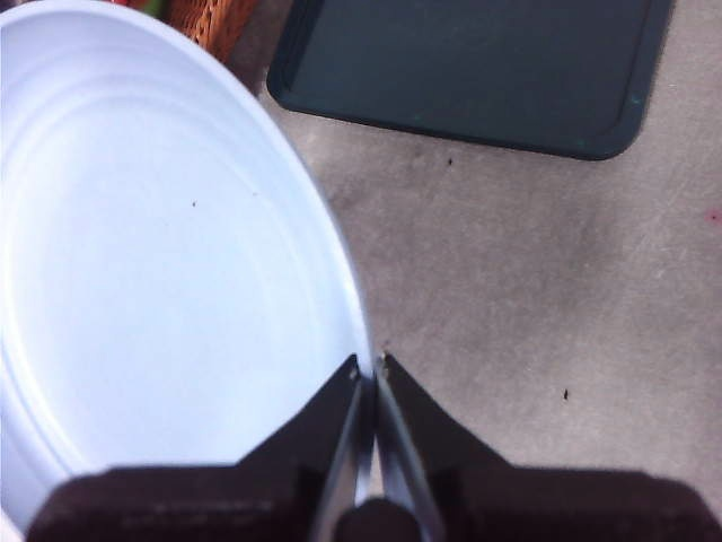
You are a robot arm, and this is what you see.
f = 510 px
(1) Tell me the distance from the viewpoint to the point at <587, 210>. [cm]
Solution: approx. 31.8 cm
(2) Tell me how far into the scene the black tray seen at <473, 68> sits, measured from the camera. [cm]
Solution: approx. 35.7 cm
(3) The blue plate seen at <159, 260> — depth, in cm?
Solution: approx. 16.9 cm
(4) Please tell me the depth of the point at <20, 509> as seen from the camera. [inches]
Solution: approx. 7.5 in
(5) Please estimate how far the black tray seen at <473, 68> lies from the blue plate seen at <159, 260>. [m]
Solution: approx. 0.273 m
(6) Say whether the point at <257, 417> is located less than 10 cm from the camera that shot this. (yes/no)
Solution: no
